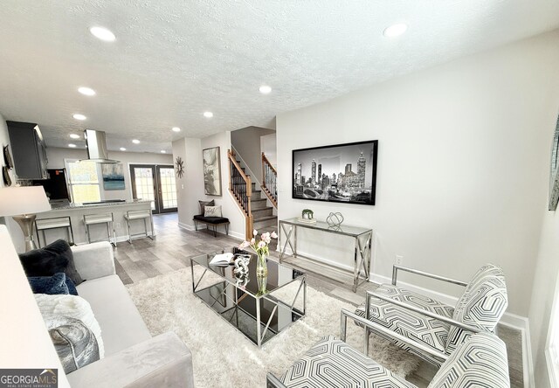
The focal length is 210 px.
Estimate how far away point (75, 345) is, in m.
0.988
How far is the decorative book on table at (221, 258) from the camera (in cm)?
252.0
